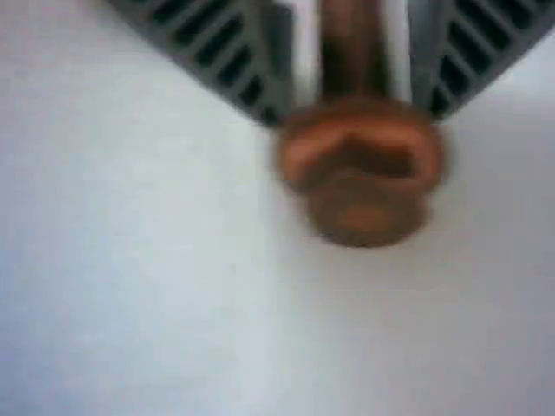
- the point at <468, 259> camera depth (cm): 13.3
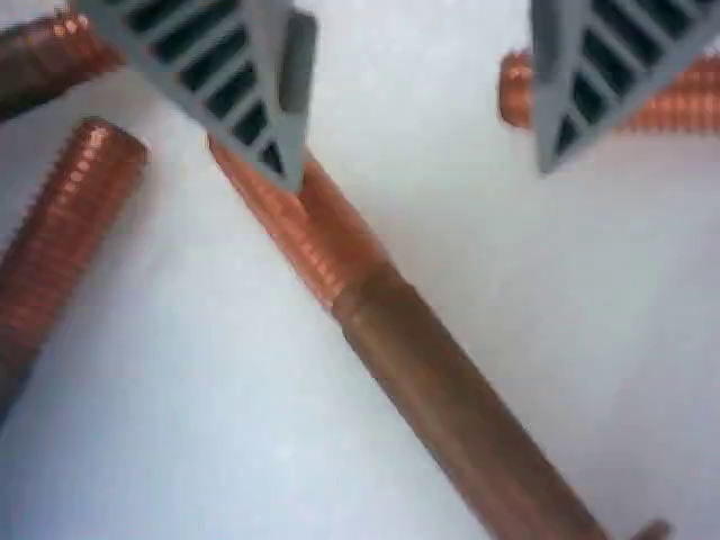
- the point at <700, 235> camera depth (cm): 15.1
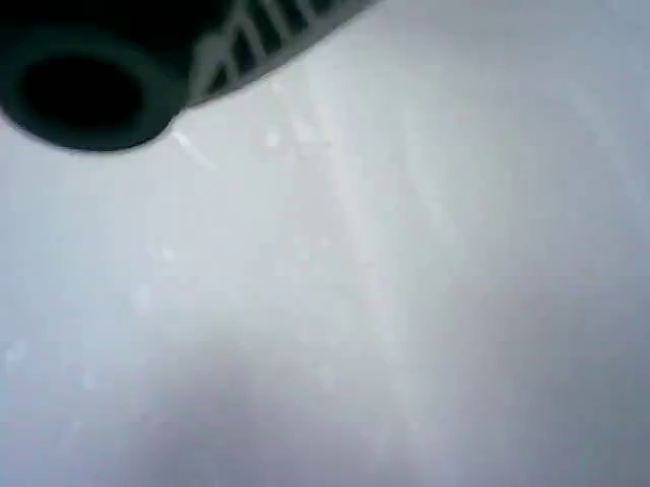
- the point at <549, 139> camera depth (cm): 17.6
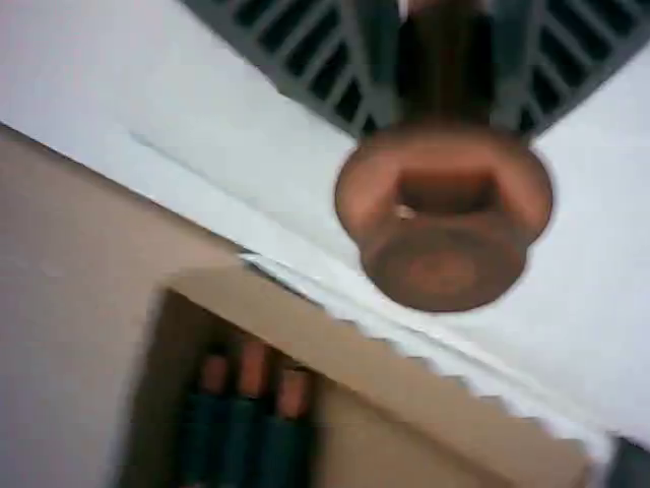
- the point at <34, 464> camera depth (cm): 26.7
